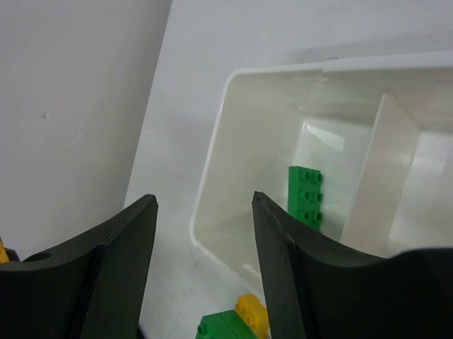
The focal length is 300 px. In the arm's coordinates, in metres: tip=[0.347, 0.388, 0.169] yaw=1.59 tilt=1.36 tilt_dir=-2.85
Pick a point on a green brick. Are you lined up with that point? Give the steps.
Green brick: at (230, 316)
Going straight down, the gripper lands at: (348, 222)
Error right in the picture ≈ -0.118 m
Error up in the picture ≈ -0.075 m
Picture right, in the arm's axes = (cos(yaw), sin(yaw)) = (cos(1.59), sin(1.59)) = (-0.019, 1.000)
Picture up, in the arm's axes = (-sin(yaw), cos(yaw)) = (-1.000, -0.019)
Move = error right × picture right + error up × picture up = -0.118 × (-0.019, 1.000) + (-0.075) × (-1.000, -0.019) = (0.077, -0.117) m
New position = tip + move = (0.347, 0.388) + (0.077, -0.117) = (0.424, 0.271) m
Length of the move = √(0.077² + (-0.117)²) = 0.140 m
Lined up (within 0.02 m)? 0.140 ≥ 0.02, so no
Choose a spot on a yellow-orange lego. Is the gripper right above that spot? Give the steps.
Yellow-orange lego: at (248, 307)
Going straight down, the gripper lands at: (348, 222)
Error right in the picture ≈ -0.106 m
Error up in the picture ≈ -0.066 m
Picture right, in the arm's axes = (cos(yaw), sin(yaw)) = (cos(1.59), sin(1.59)) = (-0.019, 1.000)
Picture up, in the arm's axes = (-sin(yaw), cos(yaw)) = (-1.000, -0.019)
Move = error right × picture right + error up × picture up = -0.106 × (-0.019, 1.000) + (-0.066) × (-1.000, -0.019) = (0.068, -0.105) m
New position = tip + move = (0.347, 0.388) + (0.068, -0.105) = (0.415, 0.283) m
Length of the move = √(0.068² + (-0.105)²) = 0.125 m
Lined up (within 0.02 m)? 0.125 ≥ 0.02, so no
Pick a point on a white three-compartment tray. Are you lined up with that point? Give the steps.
White three-compartment tray: at (367, 121)
Going straight down, the gripper lands at: (348, 222)
Error right in the picture ≈ 0.031 m
Error up in the picture ≈ 0.072 m
Picture right, in the arm's axes = (cos(yaw), sin(yaw)) = (cos(1.59), sin(1.59)) = (-0.019, 1.000)
Picture up, in the arm's axes = (-sin(yaw), cos(yaw)) = (-1.000, -0.019)
Move = error right × picture right + error up × picture up = 0.031 × (-0.019, 1.000) + 0.072 × (-1.000, -0.019) = (-0.073, 0.030) m
New position = tip + move = (0.347, 0.388) + (-0.073, 0.030) = (0.274, 0.418) m
Length of the move = √((-0.073)² + 0.030²) = 0.079 m
Lined up (within 0.02 m)? 0.079 ≥ 0.02, so no
